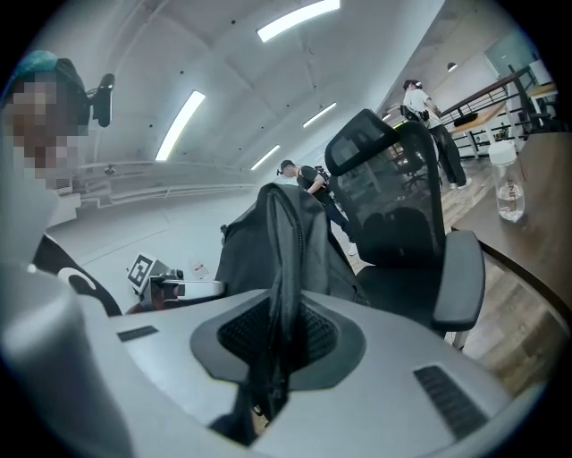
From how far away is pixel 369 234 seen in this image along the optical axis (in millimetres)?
615

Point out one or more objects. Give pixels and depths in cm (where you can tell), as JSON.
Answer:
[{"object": "bag", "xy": [269, 237]}, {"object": "chair", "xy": [393, 178], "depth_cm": 43.7}]

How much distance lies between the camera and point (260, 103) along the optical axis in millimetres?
2732

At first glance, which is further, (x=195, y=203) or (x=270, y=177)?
(x=270, y=177)

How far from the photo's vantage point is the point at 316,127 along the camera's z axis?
416.7cm

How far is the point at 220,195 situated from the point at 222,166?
92.2cm

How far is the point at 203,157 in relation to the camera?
3.338 metres

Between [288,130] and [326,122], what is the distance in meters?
1.440

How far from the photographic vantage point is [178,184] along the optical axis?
2559 mm

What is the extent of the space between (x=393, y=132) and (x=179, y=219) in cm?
362.1

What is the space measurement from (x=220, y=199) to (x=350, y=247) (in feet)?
12.941

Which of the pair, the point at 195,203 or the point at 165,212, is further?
the point at 195,203

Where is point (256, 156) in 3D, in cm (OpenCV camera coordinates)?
(-101.7, -249.7, 448.2)

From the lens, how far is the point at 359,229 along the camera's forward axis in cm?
65.1

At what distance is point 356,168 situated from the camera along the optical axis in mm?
559

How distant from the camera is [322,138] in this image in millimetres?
4307

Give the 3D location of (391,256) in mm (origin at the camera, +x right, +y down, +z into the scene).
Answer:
(519, 150, 558)

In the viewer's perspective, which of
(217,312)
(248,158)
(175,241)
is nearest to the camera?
(217,312)
